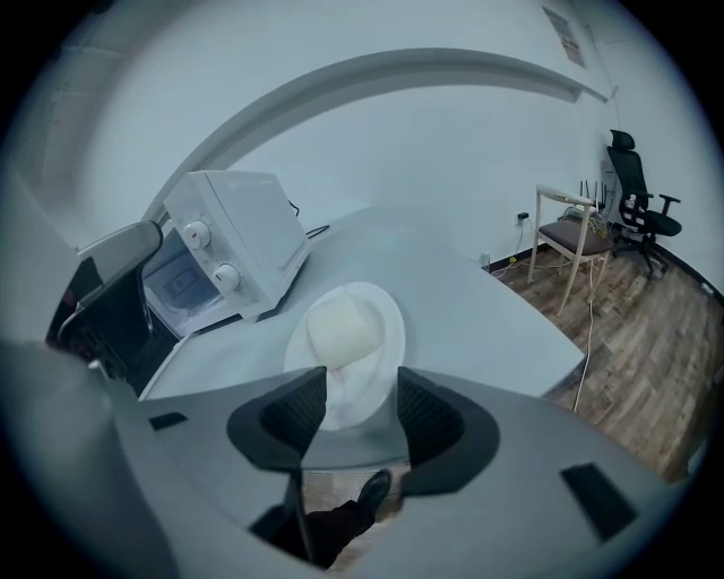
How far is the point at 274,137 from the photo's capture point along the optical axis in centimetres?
62.4

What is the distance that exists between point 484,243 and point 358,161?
946 millimetres

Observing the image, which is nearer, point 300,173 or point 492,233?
point 300,173

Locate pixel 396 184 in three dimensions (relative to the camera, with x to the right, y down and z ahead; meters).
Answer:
(0.175, -0.528, 0.801)

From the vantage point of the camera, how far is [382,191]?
2.675 feet

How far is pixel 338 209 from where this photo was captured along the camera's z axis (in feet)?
2.782

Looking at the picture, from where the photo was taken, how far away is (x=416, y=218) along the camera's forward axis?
90.1cm

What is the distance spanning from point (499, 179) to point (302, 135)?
3.708 ft

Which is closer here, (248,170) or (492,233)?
(248,170)

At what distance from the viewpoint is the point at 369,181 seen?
786mm

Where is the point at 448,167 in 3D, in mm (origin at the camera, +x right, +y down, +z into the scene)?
(461, -639, 752)

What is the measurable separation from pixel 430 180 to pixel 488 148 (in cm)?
42.7

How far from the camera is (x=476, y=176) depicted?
0.772m

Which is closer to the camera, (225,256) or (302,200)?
(225,256)

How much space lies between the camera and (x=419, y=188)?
0.813m

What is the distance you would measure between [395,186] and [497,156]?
67.0cm

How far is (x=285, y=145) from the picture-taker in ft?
2.148

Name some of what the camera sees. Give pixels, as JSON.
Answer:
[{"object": "food", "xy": [341, 327]}, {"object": "plate", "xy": [393, 318]}]
